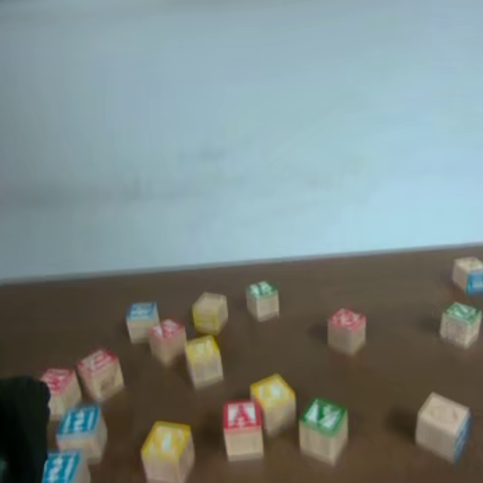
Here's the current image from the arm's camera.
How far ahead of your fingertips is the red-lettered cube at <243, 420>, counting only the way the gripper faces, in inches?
7
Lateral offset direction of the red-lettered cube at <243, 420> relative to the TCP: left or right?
left
